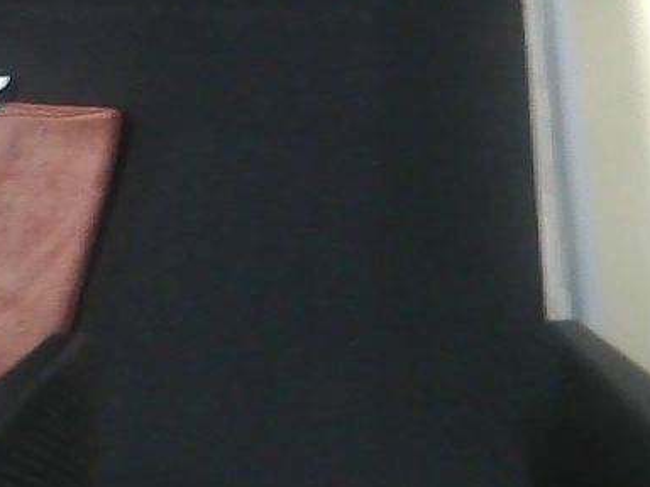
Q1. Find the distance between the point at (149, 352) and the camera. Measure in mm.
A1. 491

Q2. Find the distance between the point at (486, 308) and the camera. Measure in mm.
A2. 479

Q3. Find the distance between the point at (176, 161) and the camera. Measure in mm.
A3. 537

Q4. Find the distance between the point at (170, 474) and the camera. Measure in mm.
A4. 465

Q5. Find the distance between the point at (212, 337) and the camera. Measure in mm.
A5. 490

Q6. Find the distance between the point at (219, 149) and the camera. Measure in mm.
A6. 537

